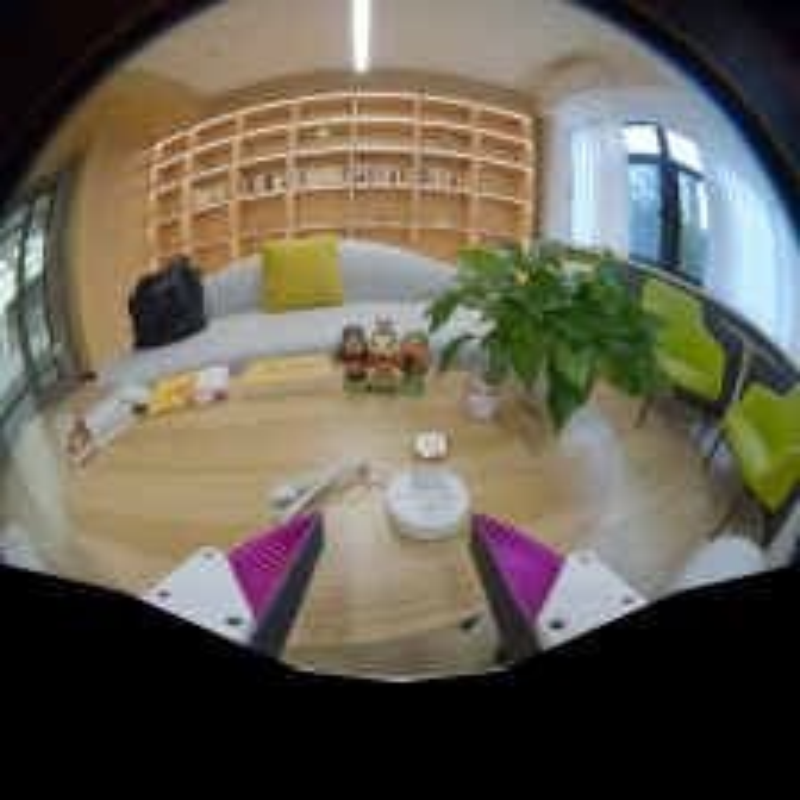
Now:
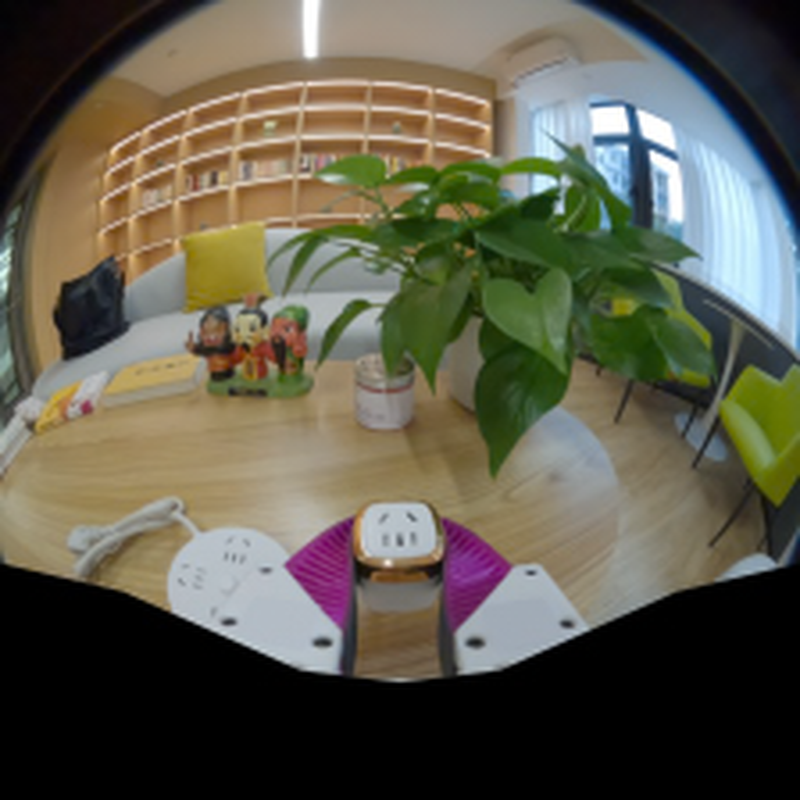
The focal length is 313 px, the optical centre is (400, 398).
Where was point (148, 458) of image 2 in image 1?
[316, 434]
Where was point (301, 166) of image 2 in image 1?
[355, 175]
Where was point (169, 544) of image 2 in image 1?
[363, 485]
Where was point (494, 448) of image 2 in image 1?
[556, 423]
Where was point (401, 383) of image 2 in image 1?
[494, 390]
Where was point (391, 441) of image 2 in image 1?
[487, 424]
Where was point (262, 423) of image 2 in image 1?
[400, 411]
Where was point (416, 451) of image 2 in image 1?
[503, 431]
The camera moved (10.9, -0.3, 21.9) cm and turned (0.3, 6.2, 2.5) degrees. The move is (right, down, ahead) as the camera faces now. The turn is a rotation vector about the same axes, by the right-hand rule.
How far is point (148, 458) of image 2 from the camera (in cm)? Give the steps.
Same point in image 1: (316, 434)
Lens distortion: too large to triangulate
Depth by eye ≈ 27.5 cm
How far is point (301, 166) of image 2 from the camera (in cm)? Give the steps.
Same point in image 1: (355, 175)
Lens distortion: too large to triangulate
Depth by eye ≈ 198.4 cm
